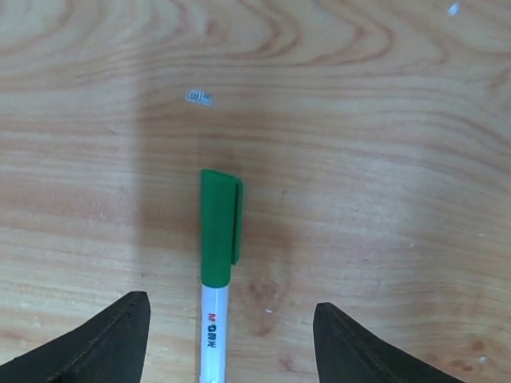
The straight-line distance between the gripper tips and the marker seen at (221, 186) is 4 centimetres.
